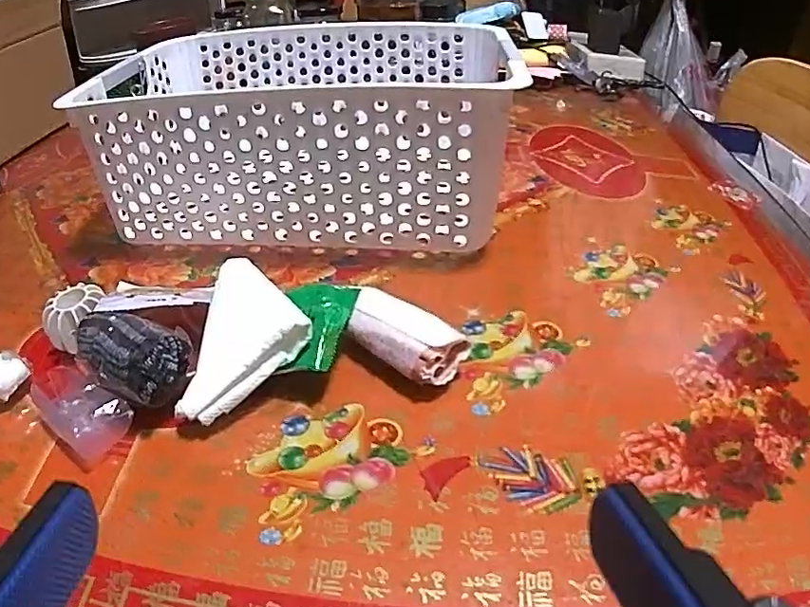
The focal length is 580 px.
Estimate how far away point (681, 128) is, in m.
0.584
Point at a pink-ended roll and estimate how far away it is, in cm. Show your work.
Position in the image: (410, 340)
Opposite edges: (352, 311), (458, 367)
Size in pixels = √((458 − 352)² + (367 − 311)²) = 120 px
Physical size ≈ 6.2 cm
Distance = focal length × physical size ÷ size in pixels = 580 × 6.2 ÷ 120 = 30.0 cm
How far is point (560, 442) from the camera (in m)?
0.258
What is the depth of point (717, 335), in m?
0.306
